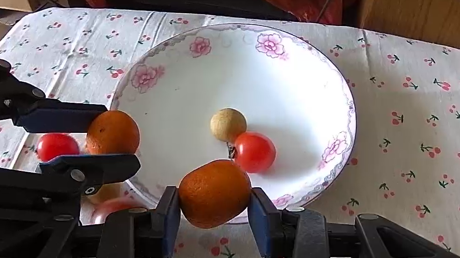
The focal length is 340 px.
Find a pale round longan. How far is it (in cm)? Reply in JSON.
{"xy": [228, 125], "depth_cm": 23.6}
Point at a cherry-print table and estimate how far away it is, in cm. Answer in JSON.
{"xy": [441, 111], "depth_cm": 24.8}
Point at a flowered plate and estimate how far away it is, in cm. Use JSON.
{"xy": [303, 61], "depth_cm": 27.0}
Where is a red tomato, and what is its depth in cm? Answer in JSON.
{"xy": [254, 152], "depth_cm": 21.7}
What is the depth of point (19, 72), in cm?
31.9
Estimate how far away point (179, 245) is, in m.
0.21
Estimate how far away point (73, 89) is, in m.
0.30
